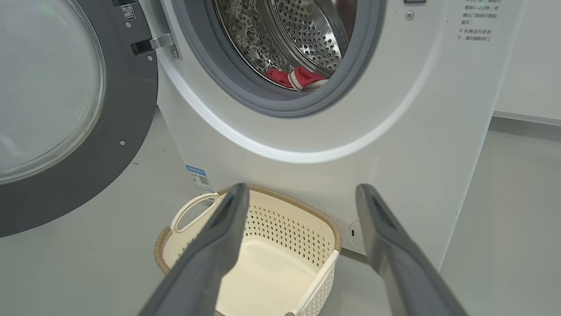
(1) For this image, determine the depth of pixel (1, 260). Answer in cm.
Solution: It's about 67.7 centimeters away.
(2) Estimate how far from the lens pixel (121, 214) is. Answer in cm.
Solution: Roughly 78.8 centimeters.
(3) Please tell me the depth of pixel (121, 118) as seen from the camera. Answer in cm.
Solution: Around 45.9 centimeters.
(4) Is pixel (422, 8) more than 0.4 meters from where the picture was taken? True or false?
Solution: false
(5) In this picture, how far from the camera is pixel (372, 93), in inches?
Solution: Approximately 14.6 inches.
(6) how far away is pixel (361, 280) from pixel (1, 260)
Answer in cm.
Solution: It comes to 89.9 centimeters.
